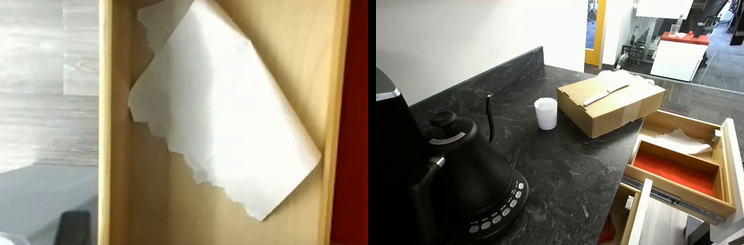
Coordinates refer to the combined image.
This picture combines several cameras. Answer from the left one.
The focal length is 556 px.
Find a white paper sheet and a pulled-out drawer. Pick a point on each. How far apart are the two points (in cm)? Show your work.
White paper sheet: pixel (225, 107), depth ≈ 57.1 cm
Pulled-out drawer: pixel (108, 115), depth ≈ 54.0 cm
Gap in the image plane ≈ 12.0 cm
Depth gap = 57.1 - 54.0 = 3.1 cm
Straight-line distance = sqrt(gap in the image plane^2 + depth gap^2) = sqrt(12.0^2 + 3.1^2) = 12.4 cm
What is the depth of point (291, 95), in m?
0.565
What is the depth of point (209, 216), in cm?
61.0
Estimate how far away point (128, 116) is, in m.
0.598
